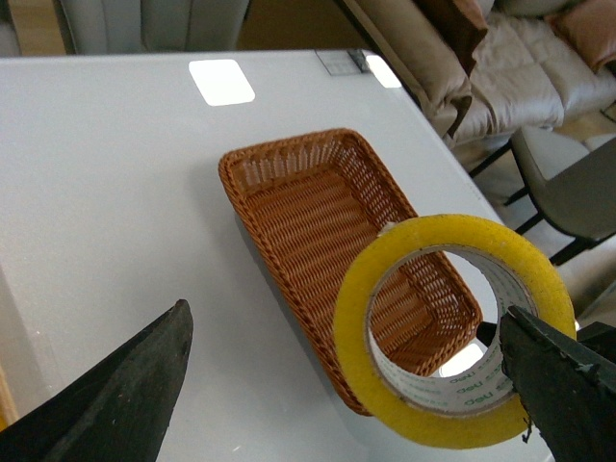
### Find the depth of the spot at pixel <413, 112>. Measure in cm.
82.9 centimeters

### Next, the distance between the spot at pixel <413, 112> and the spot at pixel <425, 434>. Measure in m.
0.804 meters

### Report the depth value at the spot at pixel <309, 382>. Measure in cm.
44.4 centimeters

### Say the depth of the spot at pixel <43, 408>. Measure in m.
0.064 meters

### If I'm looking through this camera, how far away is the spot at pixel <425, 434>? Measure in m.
0.122 meters

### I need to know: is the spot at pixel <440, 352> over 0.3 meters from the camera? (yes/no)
yes

